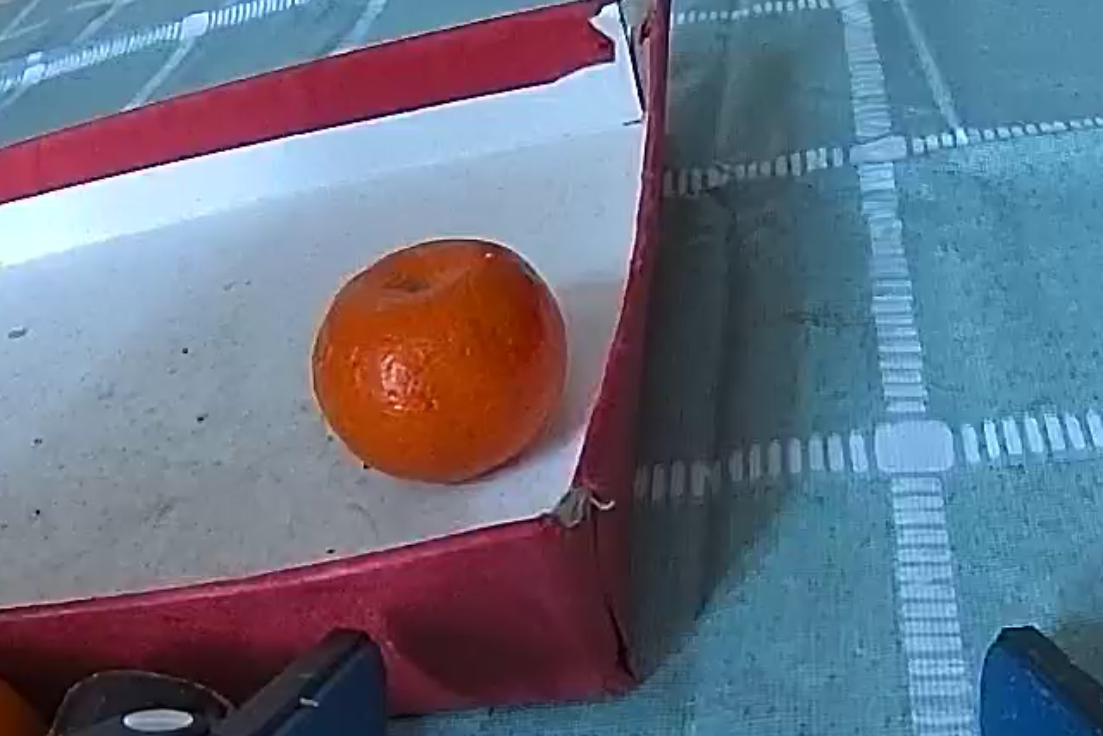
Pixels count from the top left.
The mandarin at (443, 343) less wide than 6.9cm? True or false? True
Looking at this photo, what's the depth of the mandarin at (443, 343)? 20.7cm or so.
